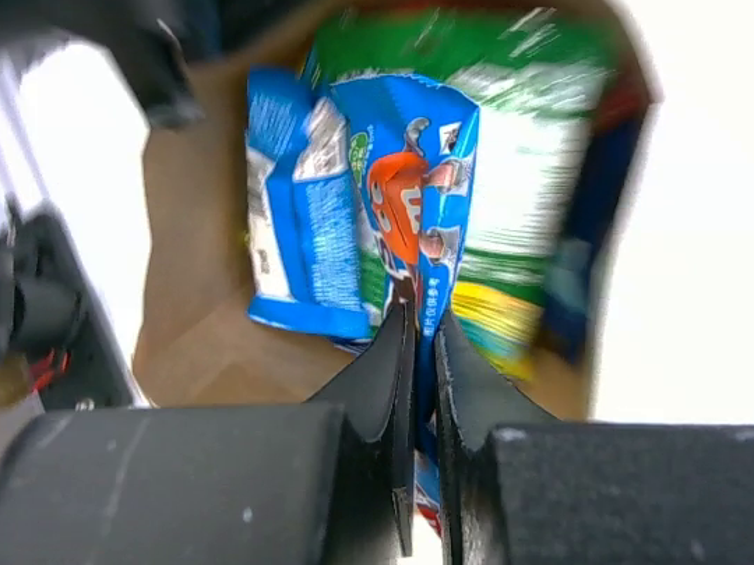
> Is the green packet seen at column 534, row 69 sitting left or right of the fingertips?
right
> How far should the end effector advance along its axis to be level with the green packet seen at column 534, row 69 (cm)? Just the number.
10.9
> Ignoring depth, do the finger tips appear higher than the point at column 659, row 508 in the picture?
yes
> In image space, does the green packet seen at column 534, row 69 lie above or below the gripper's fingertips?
above
